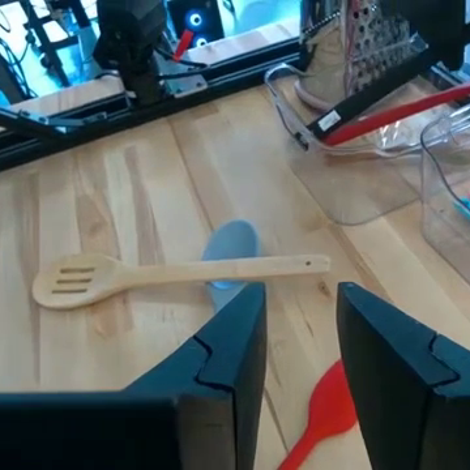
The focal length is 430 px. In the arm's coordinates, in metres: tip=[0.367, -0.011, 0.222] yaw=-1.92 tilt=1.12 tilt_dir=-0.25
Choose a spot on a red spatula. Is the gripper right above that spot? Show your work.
Red spatula: pixel (330, 422)
Spot straight below the gripper: below the picture
Offset right in the picture ~ -0.009 m
Offset up in the picture ~ 0.048 m
Picture right, in the arm's axes = (cos(yaw), sin(yaw)) = (cos(-1.92), sin(-1.92)) = (-0.342, -0.940)
Picture up, in the arm's axes = (-sin(yaw), cos(yaw)) = (0.940, -0.342)
Move = offset right * picture right + offset up * picture up = -0.009 * (-0.342, -0.940) + 0.048 * (0.940, -0.342) = (0.048, -0.008) m
Target = tip + move = (0.367, -0.011) + (0.048, -0.008) = (0.415, -0.019) m
Length of the move = sqrt(0.048**2 + (-0.008)**2) = 0.049 m
Lined up (within 0.02 m)? 0.049 >= 0.02, so no
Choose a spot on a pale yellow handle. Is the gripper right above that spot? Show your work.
Pale yellow handle: pixel (261, 268)
Spot straight below the gripper: below the picture
Offset right in the picture ~ -0.056 m
Offset up in the picture ~ 0.170 m
Picture right, in the arm's axes = (cos(yaw), sin(yaw)) = (cos(-1.92), sin(-1.92)) = (-0.342, -0.940)
Picture up, in the arm's axes = (-sin(yaw), cos(yaw)) = (0.940, -0.342)
Move = offset right * picture right + offset up * picture up = -0.056 * (-0.342, -0.940) + 0.170 * (0.940, -0.342) = (0.179, -0.006) m
Target = tip + move = (0.367, -0.011) + (0.179, -0.006) = (0.546, -0.017) m
Length of the move = sqrt(0.179**2 + (-0.006)**2) = 0.179 m
Lined up (within 0.02 m)? 0.179 >= 0.02, so no
